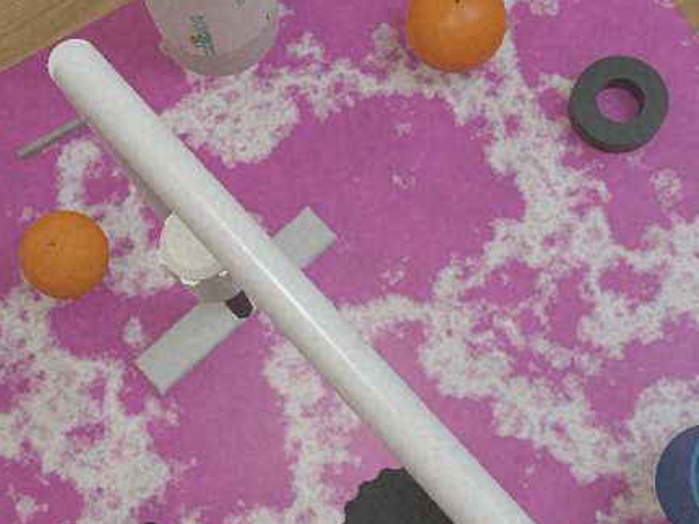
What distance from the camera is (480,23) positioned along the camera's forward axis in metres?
0.79

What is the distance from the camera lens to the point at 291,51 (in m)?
0.85

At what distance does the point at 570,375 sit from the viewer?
791 mm

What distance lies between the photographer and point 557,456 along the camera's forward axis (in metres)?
0.78

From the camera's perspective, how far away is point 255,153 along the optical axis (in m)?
0.83

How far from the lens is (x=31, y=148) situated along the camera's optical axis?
0.83 m

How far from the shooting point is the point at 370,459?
78.3 cm

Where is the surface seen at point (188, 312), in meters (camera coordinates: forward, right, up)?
(0.799, -0.110, -0.034)

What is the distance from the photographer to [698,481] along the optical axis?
76.9 centimetres

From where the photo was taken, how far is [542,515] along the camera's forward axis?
77.1cm

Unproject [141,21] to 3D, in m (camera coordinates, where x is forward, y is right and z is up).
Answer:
(0.860, -0.153, 0.178)
